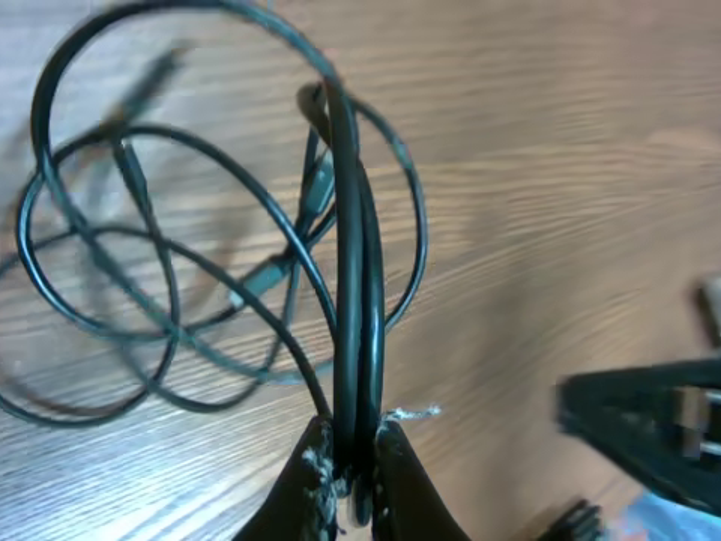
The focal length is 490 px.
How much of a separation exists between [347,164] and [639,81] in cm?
54.5

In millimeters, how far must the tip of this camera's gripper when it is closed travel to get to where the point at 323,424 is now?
11

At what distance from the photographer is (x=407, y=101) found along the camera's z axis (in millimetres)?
337

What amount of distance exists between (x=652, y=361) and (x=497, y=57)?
41.3cm

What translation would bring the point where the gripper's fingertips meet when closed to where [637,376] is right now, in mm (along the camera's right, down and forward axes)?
(127, 15, 125)

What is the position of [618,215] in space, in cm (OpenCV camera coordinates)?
(26.9, -5.7, 50.6)

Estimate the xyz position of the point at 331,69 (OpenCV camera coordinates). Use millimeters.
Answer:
(-18, -124, 302)

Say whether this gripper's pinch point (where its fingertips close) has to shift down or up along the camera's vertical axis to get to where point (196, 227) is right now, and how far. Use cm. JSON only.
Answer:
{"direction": "up", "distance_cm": 5.7}

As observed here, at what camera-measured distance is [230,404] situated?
28.2cm

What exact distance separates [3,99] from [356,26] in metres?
0.199

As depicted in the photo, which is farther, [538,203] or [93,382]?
[538,203]

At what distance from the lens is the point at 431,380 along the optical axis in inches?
14.63

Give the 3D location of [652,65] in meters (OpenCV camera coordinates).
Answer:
(0.317, -0.222, 0.522)

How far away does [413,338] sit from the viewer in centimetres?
35.7

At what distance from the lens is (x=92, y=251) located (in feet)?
0.775

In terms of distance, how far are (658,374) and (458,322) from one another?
0.176m

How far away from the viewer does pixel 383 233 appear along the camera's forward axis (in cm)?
33.4

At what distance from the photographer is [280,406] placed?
0.301 m

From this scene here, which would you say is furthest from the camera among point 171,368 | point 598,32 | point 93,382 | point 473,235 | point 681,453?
point 598,32

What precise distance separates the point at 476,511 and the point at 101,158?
38.7 centimetres

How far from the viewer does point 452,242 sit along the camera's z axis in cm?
37.3

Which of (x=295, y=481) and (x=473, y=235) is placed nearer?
(x=295, y=481)

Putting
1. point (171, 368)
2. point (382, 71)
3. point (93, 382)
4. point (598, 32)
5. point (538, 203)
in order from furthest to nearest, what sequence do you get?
point (598, 32), point (538, 203), point (382, 71), point (171, 368), point (93, 382)

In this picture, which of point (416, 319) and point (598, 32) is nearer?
point (416, 319)

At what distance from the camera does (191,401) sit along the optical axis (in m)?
0.270

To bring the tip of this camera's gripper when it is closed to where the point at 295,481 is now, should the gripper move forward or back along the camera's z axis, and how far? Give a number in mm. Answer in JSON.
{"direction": "back", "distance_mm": 28}

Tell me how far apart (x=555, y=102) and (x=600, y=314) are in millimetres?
220
